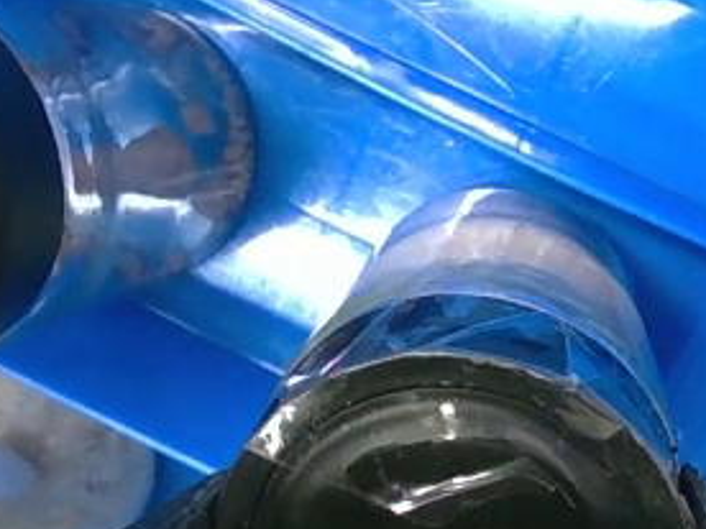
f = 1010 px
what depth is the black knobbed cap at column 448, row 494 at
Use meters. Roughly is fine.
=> 0.11 meters
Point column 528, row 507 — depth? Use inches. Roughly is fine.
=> 4 inches
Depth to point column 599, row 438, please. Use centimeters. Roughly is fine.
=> 11 centimeters
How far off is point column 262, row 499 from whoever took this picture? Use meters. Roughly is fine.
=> 0.12 meters
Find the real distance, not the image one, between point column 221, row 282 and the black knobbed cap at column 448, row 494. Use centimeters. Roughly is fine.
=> 15 centimeters
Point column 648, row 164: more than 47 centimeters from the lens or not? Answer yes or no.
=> no
